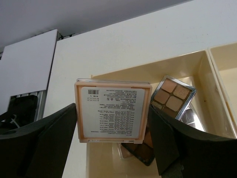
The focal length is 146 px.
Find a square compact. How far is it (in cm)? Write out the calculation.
Pixel: (113, 111)
Opposite edges: (76, 110), (148, 112)
Apparent span = √((148 − 76)² + (112 − 110)²) = 72 px
Real span ≈ 6.7 cm
Depth = focal length × real span / apparent span = 146 × 6.7 / 72 = 13.6 cm
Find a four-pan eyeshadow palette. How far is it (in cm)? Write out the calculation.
Pixel: (173, 97)
Opposite edges: (157, 86), (188, 105)
Apparent span = √((188 − 157)² + (105 − 86)²) = 36 px
Real span ≈ 5.2 cm
Depth = focal length × real span / apparent span = 146 × 5.2 / 36 = 21.1 cm
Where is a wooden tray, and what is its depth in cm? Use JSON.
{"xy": [177, 59], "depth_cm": 19.4}
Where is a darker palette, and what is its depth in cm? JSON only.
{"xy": [139, 150], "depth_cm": 21.1}
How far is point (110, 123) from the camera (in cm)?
13.8
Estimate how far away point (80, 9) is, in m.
0.36
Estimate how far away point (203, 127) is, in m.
0.21
